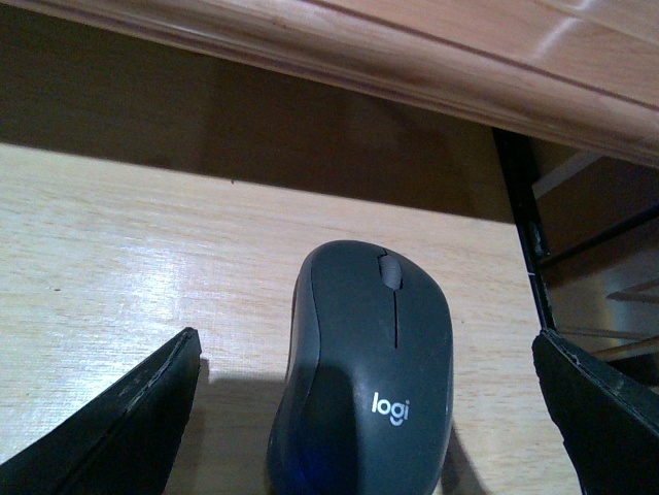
Input: I want to know how far the dark grey mouse near (366, 372) is from the camera.
Output: ~111 mm
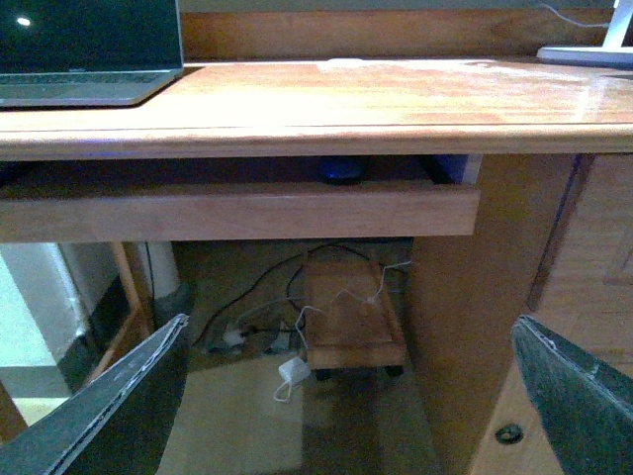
Input: I want to know how far the point at (373, 346) is from the camera.
Output: ~1091 mm
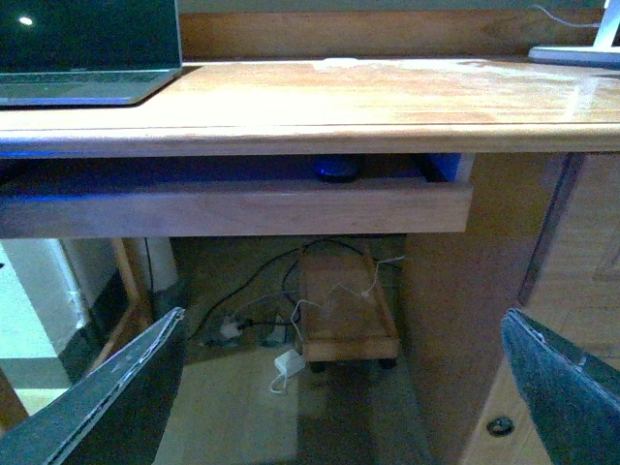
Input: I want to know how far the pull-out shelf near (232, 208) is from the camera.
Output: ~353 mm
